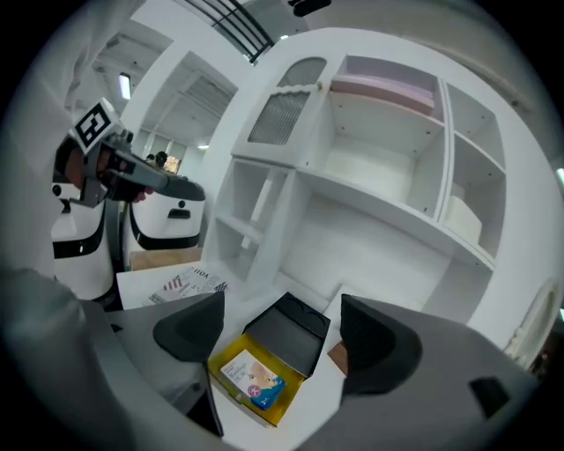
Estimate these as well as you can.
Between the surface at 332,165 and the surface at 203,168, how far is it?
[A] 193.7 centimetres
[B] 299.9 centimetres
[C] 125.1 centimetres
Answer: [C]
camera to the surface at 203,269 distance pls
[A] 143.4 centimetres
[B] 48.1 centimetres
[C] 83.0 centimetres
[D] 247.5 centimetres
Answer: [B]
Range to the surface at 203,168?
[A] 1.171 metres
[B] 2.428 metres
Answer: [A]
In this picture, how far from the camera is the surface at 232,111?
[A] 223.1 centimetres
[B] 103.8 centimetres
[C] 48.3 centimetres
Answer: [B]
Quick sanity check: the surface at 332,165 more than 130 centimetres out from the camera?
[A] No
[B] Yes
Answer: [A]
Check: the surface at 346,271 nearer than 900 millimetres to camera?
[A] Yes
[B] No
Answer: [A]
